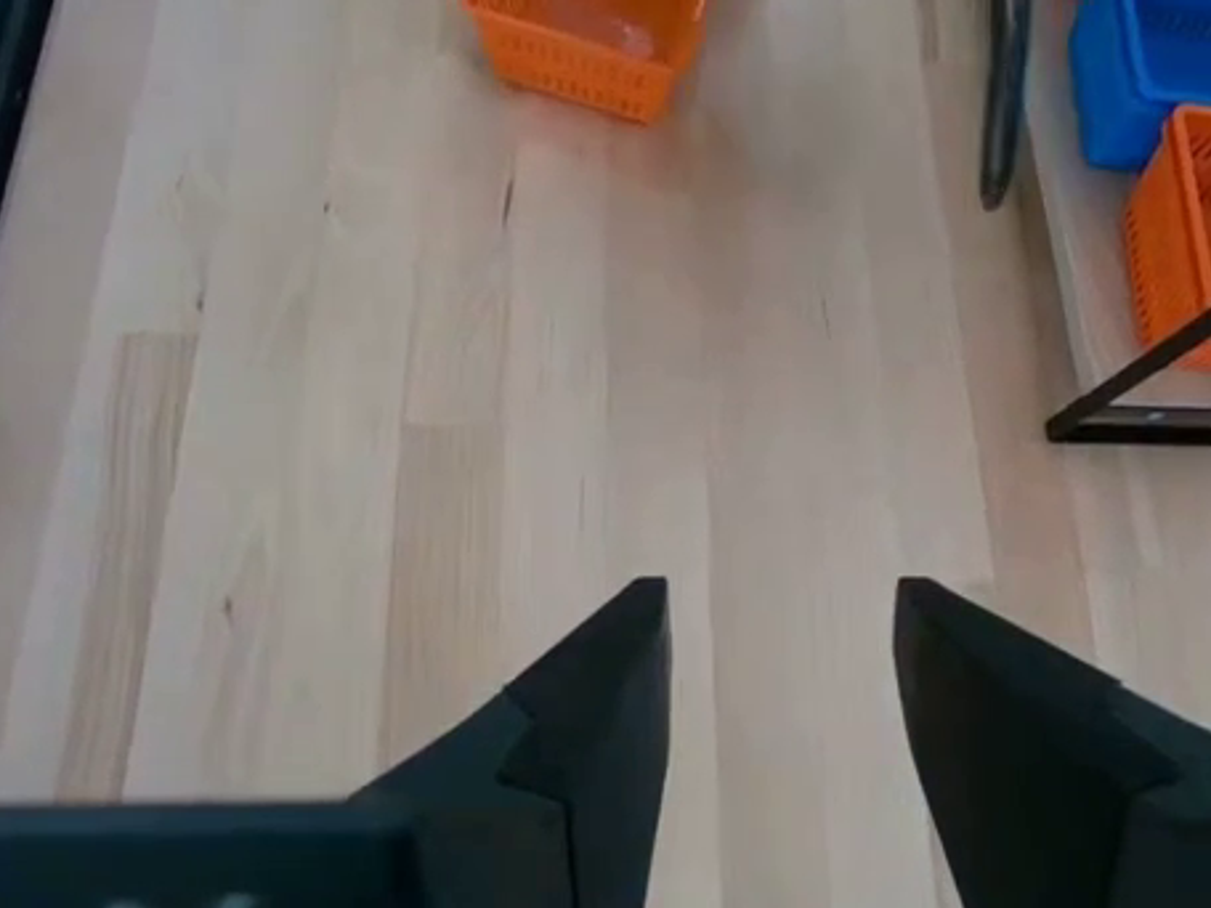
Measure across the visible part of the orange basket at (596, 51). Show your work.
Actual size ~ 11.3 cm
Opposite edges: (489, 61), (689, 61)
Apparent size = 689 - 489 = 200 px
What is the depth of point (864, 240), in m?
0.475
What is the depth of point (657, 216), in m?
0.460
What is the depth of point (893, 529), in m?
0.426
